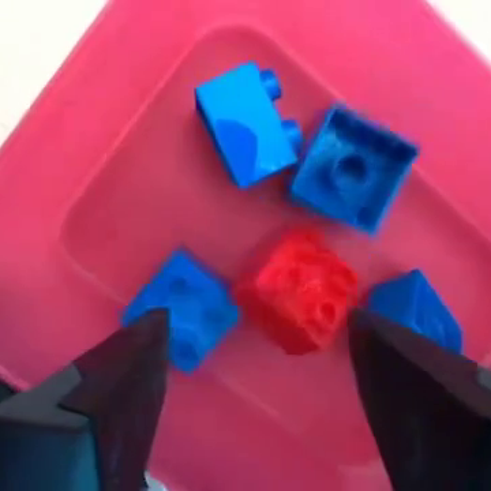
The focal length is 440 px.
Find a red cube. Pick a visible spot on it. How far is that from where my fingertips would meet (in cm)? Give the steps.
Where the fingertips would meet: at (261, 323), depth ≈ 10.9 cm
Red cube: at (304, 295), depth ≈ 14.5 cm
Ahead = object depth - fingertip depth = 14.5 - 10.9 = 3.6 cm
Right of the fingertips ≈ 1.8 cm
Down from the fingertips ≈ -0.3 cm
Distance = √(ahead² + right² + down²) = √(3.6² + 1.8² + (-0.3)²) = 4.0 cm
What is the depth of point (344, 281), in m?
0.150
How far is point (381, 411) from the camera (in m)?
0.089
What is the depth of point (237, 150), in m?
0.131
